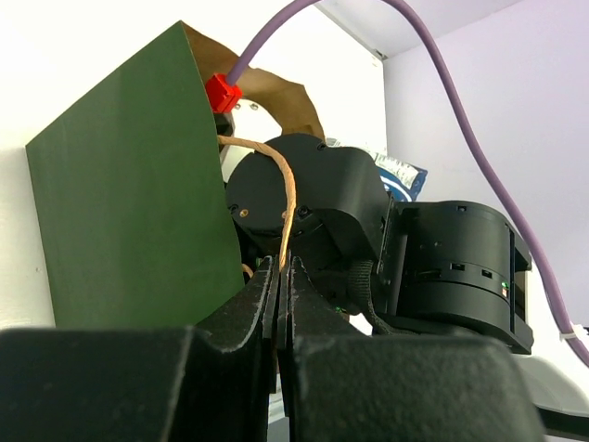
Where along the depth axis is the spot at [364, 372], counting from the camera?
Around 38 mm.
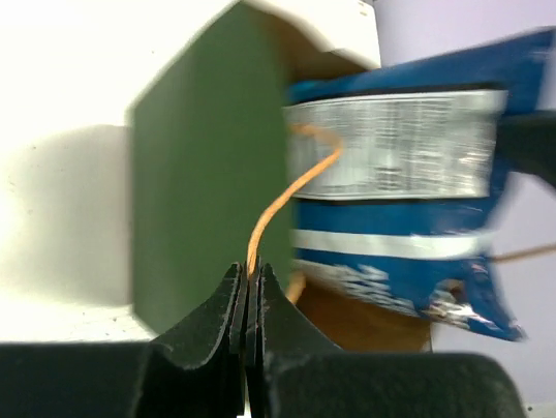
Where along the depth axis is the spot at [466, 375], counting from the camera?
Around 33 mm.
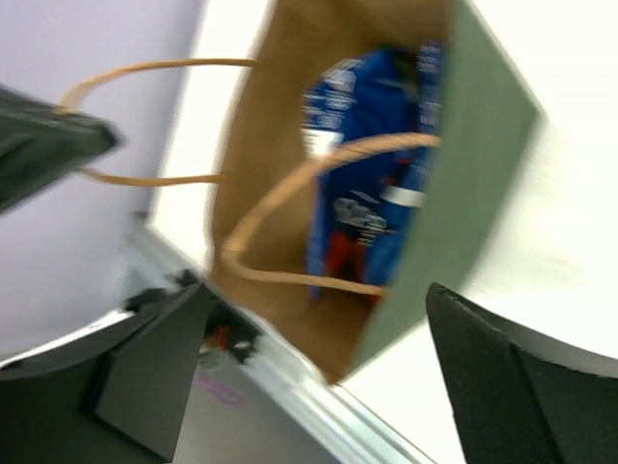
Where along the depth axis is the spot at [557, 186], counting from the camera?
Around 362 mm.
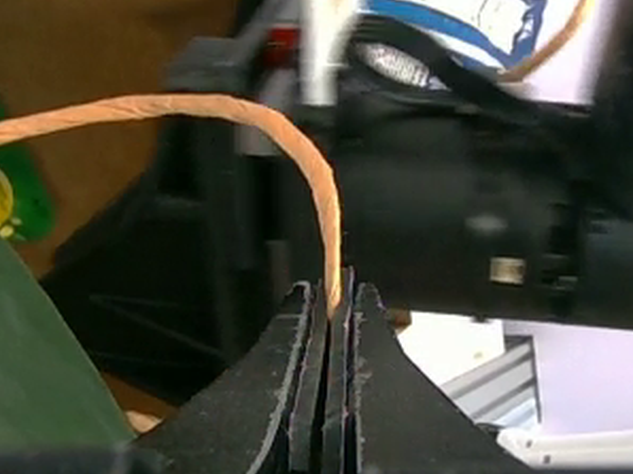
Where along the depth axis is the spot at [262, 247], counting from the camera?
Around 194 mm.
